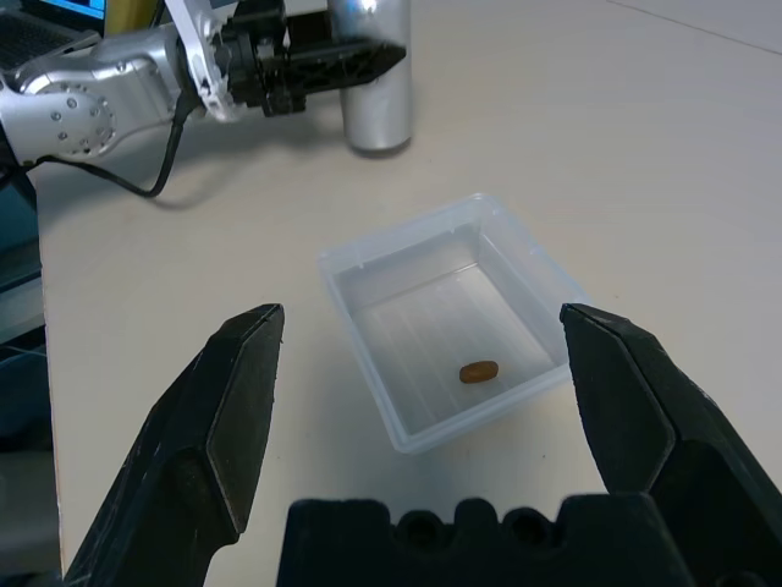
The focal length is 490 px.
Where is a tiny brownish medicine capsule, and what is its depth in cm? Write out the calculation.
Pixel: (478, 373)
Opposite edges: (460, 372), (497, 372)
Span in the image = 497 - 460 = 37 px
Real span: about 1.9 cm
Depth = focal length * real span / span in the image = 490 * 1.9 / 37 = 25.2 cm
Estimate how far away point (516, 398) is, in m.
0.23
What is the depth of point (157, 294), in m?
0.32
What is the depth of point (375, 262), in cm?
28.0
